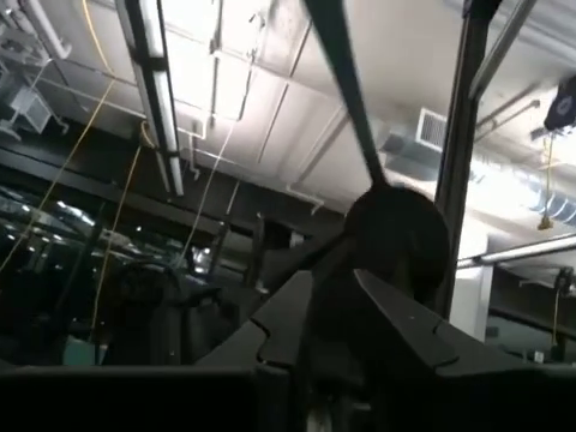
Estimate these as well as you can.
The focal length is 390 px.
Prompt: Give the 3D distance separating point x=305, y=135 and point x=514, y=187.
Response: The straight-line distance between point x=305, y=135 and point x=514, y=187 is 182.6 centimetres.

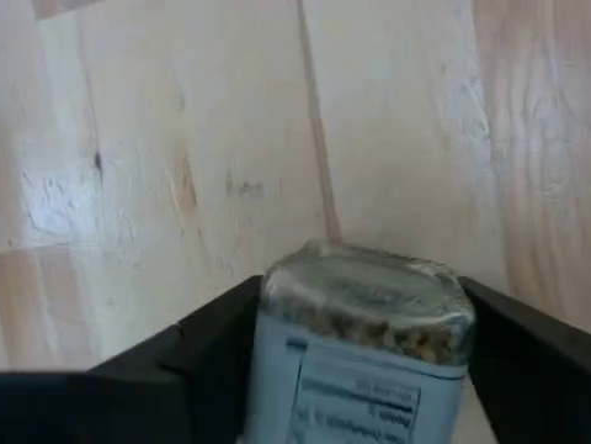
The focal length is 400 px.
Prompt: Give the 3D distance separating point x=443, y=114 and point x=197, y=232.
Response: The straight-line distance between point x=443, y=114 and point x=197, y=232 is 8.1 centimetres.

